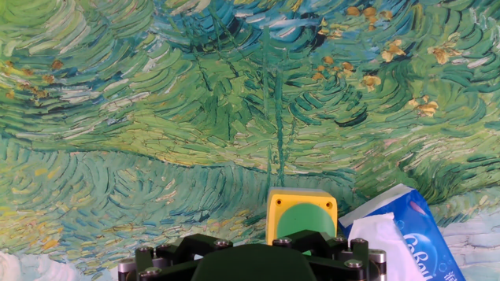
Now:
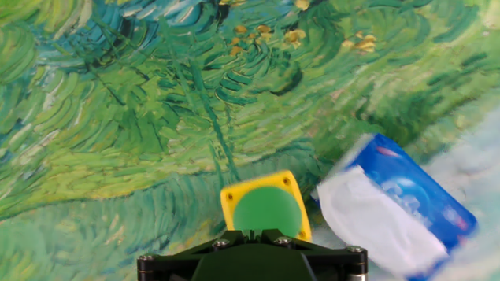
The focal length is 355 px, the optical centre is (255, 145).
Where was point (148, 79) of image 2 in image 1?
[237, 76]
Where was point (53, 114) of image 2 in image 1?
[150, 78]
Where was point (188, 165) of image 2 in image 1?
[245, 159]
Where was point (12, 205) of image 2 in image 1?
[89, 141]
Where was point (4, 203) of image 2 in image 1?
[83, 138]
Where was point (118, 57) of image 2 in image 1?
[219, 49]
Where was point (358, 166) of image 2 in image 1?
[391, 213]
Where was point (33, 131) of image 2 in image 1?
[128, 86]
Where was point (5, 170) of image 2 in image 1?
[94, 111]
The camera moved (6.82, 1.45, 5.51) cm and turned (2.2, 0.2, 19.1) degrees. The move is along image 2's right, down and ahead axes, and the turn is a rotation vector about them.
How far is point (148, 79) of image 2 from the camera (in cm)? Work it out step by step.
Match in image 1: (237, 76)
Lens distortion: small
Corrected for the turn = (237, 76) rotated by (-2.2, -0.2, -19.1) degrees = (217, 100)
Disparity in x = 217 - 148 = 69 px
Pixels from centre = 217 - 255 = -38 px
Depth = (focal length * move right - pixels from centre * move ahead) / disparity = (355 * 6.82 - (-38) * 5.51) / 69 = (2421.1 - (-209.38)) / 69 = 2630.48 / 69 = 38.1 cm
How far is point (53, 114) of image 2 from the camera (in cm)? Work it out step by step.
Match in image 1: (150, 78)
Lens distortion: small
Corrected for the turn = (150, 78) rotated by (-2.2, -0.2, -19.1) degrees = (135, 130)
Disparity in x = 135 - 53 = 82 px
Pixels from centre = 135 - 255 = -120 px
Depth = (focal length * move right - pixels from centre * move ahead) / disparity = (355 * 6.82 - (-120) * 5.51) / 82 = (2421.1 - (-661.2)) / 82 = 3082.3 / 82 = 37.6 cm
